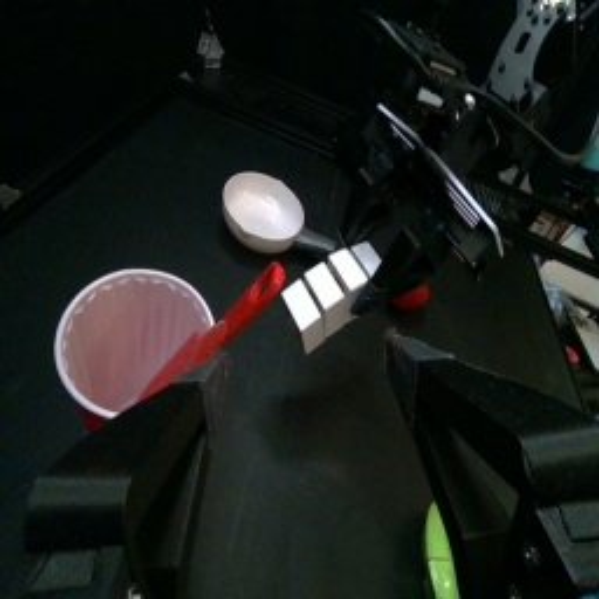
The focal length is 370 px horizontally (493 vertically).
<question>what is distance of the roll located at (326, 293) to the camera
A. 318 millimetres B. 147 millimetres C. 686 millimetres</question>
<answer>A</answer>
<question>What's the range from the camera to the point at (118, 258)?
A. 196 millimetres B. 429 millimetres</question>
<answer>B</answer>
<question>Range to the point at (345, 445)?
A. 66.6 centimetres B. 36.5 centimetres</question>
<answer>B</answer>
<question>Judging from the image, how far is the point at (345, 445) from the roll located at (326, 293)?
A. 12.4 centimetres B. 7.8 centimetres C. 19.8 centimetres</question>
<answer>A</answer>
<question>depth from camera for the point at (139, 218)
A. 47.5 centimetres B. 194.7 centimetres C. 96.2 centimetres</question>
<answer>A</answer>
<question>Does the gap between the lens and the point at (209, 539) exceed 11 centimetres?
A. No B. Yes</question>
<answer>B</answer>
